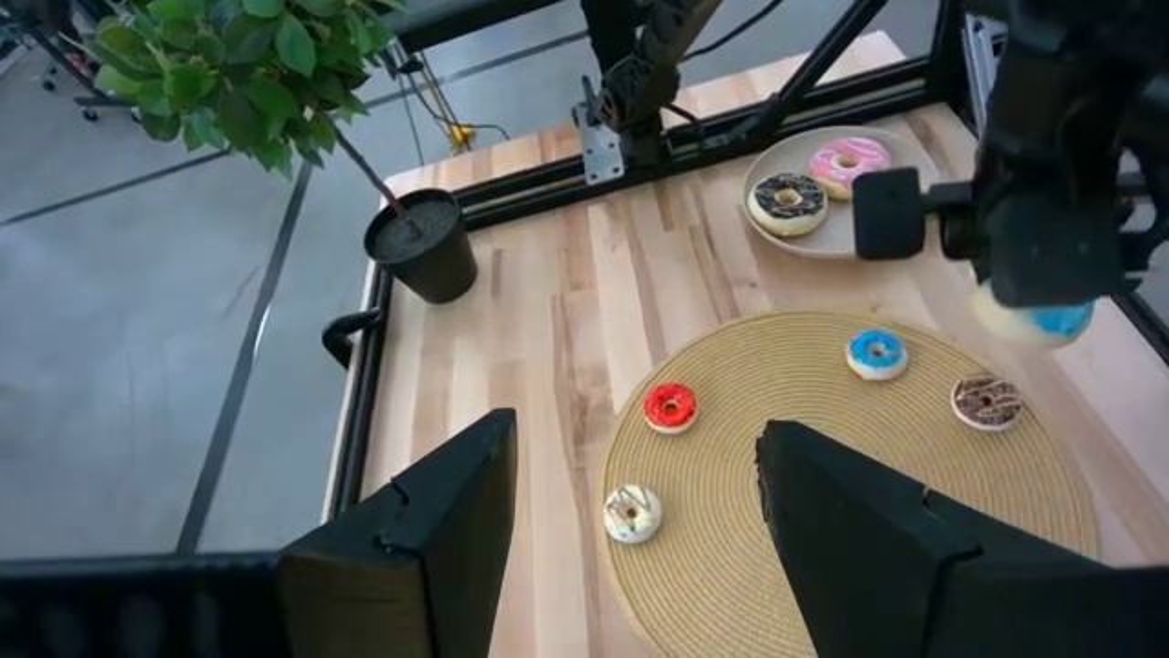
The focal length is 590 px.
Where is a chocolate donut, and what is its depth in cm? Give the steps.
Position in the image: (789, 200)
Edges: (747, 205), (826, 205)
Size in the image = 826 - 747 = 79 px
Actual size: about 8.0 cm
Distance from the camera = focal length * actual size / size in the image = 590 * 8.0 / 79 = 59.7 cm
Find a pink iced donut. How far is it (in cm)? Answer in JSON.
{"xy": [853, 156], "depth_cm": 64.5}
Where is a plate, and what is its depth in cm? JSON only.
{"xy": [830, 244], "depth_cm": 61.5}
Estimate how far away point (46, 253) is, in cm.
300.6
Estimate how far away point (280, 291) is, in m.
2.303
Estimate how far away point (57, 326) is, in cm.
257.7
